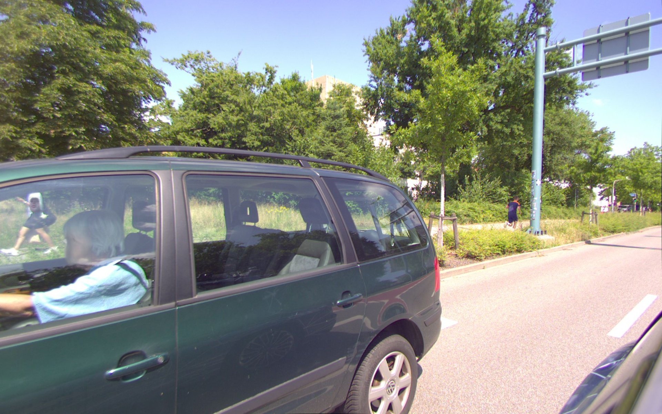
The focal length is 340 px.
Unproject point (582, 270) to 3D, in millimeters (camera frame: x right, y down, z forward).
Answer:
(5902, 1491, 7886)

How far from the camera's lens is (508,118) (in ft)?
76.9

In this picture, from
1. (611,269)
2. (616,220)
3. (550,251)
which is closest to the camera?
(611,269)

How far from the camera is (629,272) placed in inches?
303

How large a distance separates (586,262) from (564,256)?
3.20 feet

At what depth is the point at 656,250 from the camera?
451 inches

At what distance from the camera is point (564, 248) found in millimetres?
11879

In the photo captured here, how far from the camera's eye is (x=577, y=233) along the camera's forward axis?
13.3m

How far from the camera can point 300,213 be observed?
2073mm

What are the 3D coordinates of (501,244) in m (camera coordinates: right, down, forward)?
(4.92, 1.11, 9.62)

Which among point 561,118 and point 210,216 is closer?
point 210,216

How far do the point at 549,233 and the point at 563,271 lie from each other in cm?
537

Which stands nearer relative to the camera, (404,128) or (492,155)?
(404,128)

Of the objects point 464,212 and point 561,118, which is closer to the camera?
point 464,212

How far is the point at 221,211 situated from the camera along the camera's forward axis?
164 centimetres

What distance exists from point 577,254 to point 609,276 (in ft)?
12.5

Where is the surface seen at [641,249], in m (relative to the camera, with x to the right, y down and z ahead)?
(10.76, 1.52, 11.69)

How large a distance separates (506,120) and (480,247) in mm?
18102

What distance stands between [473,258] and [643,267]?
13.3 ft

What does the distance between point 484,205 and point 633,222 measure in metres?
7.71

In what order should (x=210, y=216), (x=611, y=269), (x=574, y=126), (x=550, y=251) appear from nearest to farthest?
(x=210, y=216), (x=611, y=269), (x=550, y=251), (x=574, y=126)

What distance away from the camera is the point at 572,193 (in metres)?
36.8

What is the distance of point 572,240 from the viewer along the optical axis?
13.0 m
